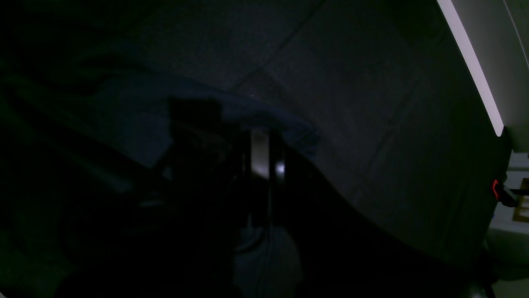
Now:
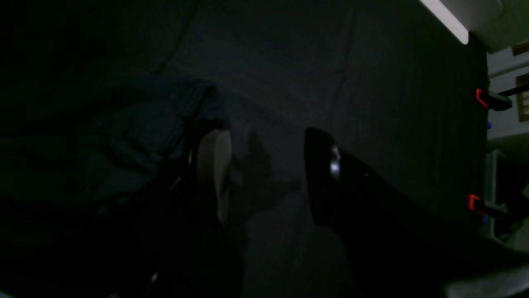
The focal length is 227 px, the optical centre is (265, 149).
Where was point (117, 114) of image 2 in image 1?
[212, 96]
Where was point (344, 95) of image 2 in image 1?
[387, 145]
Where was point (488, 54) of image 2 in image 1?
[513, 151]
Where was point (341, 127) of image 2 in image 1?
[377, 173]
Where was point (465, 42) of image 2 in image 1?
[499, 134]
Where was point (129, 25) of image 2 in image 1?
[247, 24]
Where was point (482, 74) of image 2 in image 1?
[503, 167]
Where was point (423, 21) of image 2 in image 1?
[470, 104]
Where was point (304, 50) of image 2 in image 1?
[370, 95]
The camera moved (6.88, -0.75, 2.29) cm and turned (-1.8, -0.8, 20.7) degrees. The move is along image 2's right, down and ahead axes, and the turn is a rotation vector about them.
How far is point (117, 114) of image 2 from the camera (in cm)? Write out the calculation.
Same point in image 1: (212, 96)
Lens distortion: small
Without the rotation = (212, 96) rotated by (1.8, 0.8, -20.7) degrees = (198, 111)
Shift in x = 198 - 117 = 81 px
Pixels from centre = 198 - 265 = -67 px
Depth = (focal length * move right - pixels from centre * move ahead) / shift = (227 * 6.88 - (-67) * 2.29) / 81 = (1561.76 - (-153.43)) / 81 = 1715.19 / 81 = 21.2 cm
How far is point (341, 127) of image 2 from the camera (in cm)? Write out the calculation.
Same point in image 1: (377, 173)
Lens distortion: small
Without the rotation = (377, 173) rotated by (1.8, 0.8, -20.7) degrees = (381, 124)
Shift in x = 381 - 341 = 40 px
Pixels from centre = 381 - 265 = 116 px
Depth = (focal length * move right - pixels from centre * move ahead) / shift = (227 * 6.88 - 116 * 2.29) / 40 = (1561.76 - 265.64) / 40 = 1296.12 / 40 = 32.4 cm
